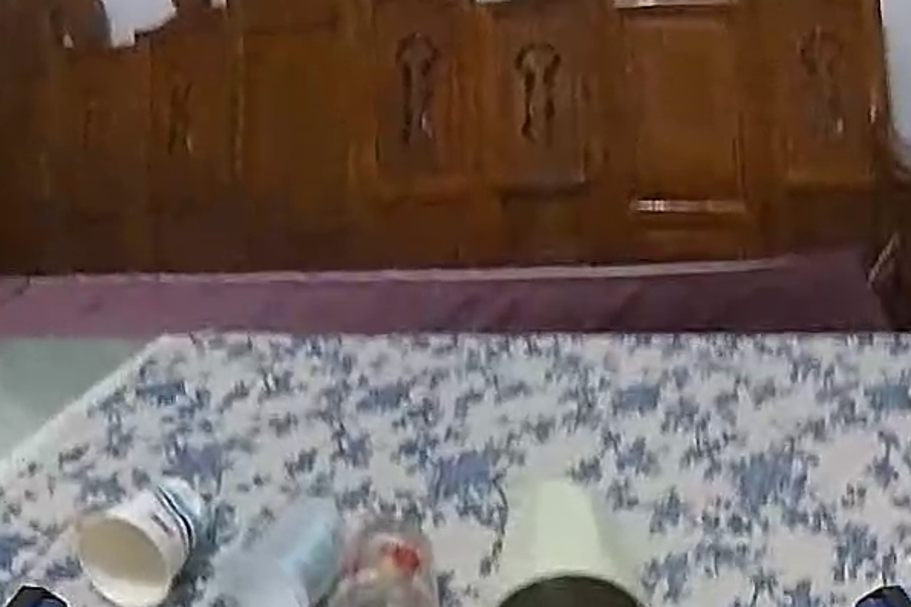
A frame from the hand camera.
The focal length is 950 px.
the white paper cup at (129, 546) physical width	6.5 centimetres.
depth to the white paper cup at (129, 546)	58.3 centimetres.
